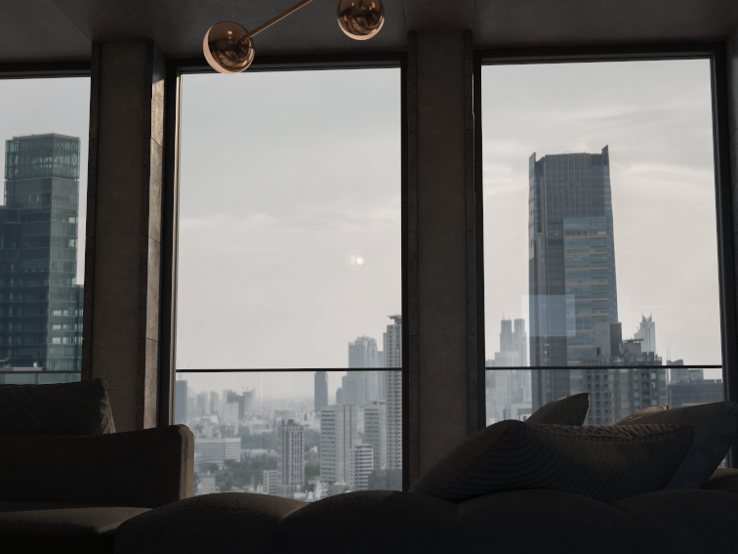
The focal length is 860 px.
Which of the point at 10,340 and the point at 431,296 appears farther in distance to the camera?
the point at 10,340

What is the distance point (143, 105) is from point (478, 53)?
6.76ft

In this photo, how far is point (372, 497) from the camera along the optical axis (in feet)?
3.58

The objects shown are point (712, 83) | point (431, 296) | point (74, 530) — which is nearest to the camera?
point (74, 530)

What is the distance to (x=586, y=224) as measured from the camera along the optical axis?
17.1 ft

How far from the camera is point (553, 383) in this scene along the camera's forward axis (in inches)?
199

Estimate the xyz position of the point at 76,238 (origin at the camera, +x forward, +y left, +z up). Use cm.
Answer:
(551, 183, 23)

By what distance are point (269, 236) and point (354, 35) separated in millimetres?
2105

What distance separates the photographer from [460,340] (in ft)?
16.1

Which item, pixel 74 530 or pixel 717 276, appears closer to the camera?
pixel 74 530

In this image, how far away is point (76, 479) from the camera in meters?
1.28

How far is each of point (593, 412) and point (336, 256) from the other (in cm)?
181

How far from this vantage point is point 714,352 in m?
5.00

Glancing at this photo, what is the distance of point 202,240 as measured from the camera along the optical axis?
214 inches

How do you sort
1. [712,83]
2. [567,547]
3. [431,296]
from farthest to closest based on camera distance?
[712,83]
[431,296]
[567,547]

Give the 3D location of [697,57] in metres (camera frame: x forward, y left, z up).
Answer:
(5.32, -2.01, 1.34)

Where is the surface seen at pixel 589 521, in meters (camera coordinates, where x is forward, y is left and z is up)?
(1.01, -0.26, -0.29)

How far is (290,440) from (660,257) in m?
2.48

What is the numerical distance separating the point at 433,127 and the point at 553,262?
1.08 metres

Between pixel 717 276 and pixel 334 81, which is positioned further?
pixel 334 81

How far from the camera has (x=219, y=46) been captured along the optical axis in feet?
10.7

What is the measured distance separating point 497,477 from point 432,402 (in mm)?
3704

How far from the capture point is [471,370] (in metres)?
4.83
